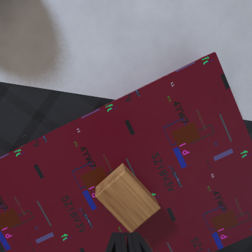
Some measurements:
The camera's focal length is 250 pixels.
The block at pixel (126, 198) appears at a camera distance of 7.6 inches.
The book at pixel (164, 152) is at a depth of 8.5 inches.
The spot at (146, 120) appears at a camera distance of 8.3 inches.
